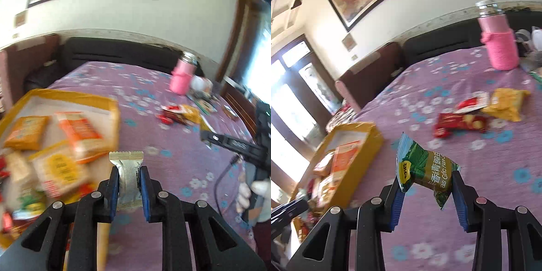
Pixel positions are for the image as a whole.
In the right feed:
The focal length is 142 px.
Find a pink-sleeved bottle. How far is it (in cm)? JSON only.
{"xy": [499, 41], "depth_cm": 23.5}
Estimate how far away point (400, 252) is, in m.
0.128
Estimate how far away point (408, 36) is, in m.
1.481
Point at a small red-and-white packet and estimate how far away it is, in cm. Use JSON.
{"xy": [470, 104], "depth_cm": 22.9}
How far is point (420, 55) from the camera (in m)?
1.378
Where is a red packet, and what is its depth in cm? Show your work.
Pixel: (458, 122)
Opposite edges: (434, 125), (487, 125)
Size in pixels = 487 - 434 = 53 px
Actual size: about 8.6 cm
Distance = focal length * actual size / size in pixels = 142 * 8.6 / 53 = 23.0 cm
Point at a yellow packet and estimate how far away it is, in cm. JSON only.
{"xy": [506, 103], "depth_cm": 18.1}
